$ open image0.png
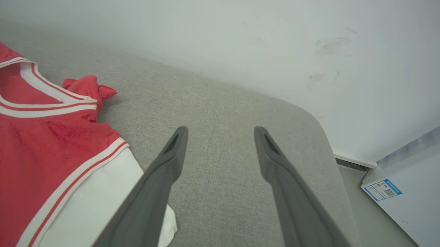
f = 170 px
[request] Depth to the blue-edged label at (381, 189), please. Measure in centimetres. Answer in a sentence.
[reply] Relative to the camera, the blue-edged label at (381, 189) sits at a depth of 70.3 centimetres.
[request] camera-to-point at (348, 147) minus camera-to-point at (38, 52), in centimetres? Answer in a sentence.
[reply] Taking the point at (38, 52) as the reference, the point at (348, 147) is farther away by 38.9 centimetres.
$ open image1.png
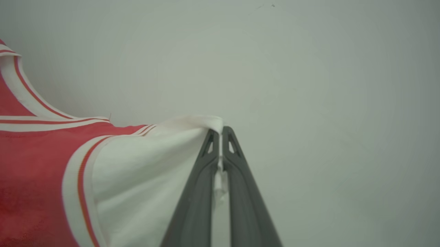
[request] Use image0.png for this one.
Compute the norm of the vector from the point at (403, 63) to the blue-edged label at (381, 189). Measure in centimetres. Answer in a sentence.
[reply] Between the point at (403, 63) and the blue-edged label at (381, 189), the distance is 57.9 centimetres.
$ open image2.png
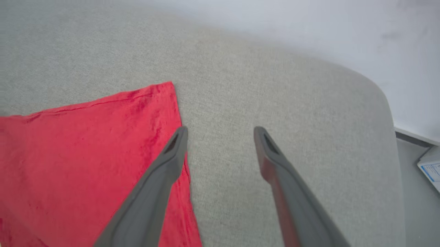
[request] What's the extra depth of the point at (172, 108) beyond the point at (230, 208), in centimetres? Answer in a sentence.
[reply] Along the depth axis, the point at (172, 108) lies beyond the point at (230, 208) by 4.2 centimetres.
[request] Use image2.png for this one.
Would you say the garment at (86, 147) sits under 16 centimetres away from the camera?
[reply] no
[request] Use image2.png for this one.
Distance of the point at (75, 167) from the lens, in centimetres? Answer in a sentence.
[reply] The distance from the camera to the point at (75, 167) comes out to 21.2 centimetres.
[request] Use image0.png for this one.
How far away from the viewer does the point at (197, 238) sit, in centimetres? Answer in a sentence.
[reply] Measured from the camera, the point at (197, 238) is 18.6 centimetres away.
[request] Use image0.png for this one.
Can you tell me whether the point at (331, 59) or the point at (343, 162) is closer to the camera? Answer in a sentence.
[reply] Comparing how far the point at (331, 59) and the point at (343, 162) are from the camera, the nearer is the point at (331, 59).
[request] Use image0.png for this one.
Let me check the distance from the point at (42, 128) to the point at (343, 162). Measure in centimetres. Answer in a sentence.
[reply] The distance of the point at (42, 128) from the point at (343, 162) is about 102.0 centimetres.
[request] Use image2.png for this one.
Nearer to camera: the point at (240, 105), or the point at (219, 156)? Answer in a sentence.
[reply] Weighing the point at (240, 105) against the point at (219, 156) for camera distance, the nearer is the point at (219, 156).
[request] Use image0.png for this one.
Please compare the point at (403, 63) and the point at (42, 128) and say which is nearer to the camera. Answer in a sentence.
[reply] Out of the point at (403, 63) and the point at (42, 128), closest to the camera is the point at (42, 128).
